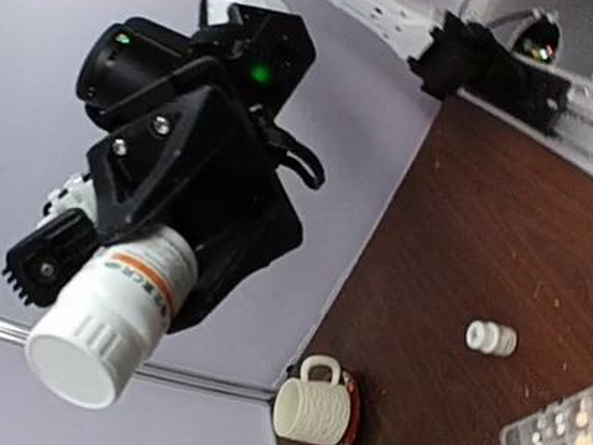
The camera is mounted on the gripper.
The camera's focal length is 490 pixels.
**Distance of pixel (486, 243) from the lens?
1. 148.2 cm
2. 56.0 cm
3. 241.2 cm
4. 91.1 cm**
2

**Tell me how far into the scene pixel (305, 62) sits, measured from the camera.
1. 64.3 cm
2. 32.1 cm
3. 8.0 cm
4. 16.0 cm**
2

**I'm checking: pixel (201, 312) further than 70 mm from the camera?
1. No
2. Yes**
2

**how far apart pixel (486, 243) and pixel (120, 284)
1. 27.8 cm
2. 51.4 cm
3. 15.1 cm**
2

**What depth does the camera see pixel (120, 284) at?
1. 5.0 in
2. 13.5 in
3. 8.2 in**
1

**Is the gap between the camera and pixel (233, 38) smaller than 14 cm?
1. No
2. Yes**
1

